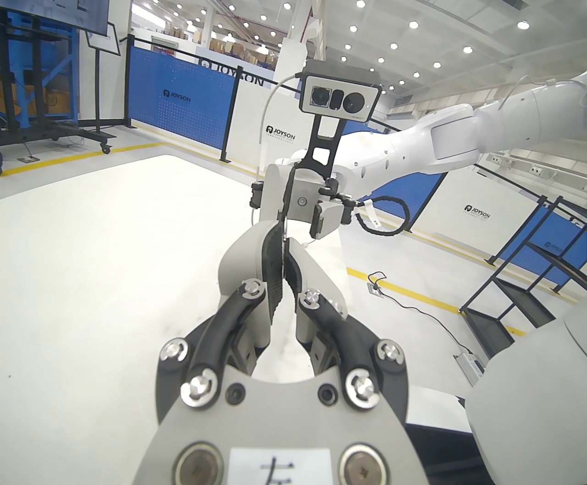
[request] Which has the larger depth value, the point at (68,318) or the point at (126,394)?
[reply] The point at (68,318)
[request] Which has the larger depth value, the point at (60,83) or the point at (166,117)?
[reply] The point at (166,117)
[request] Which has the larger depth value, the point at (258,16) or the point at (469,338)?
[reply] The point at (258,16)
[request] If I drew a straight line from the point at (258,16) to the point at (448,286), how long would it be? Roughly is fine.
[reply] 7.1 m
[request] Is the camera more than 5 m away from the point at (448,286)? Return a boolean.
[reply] False
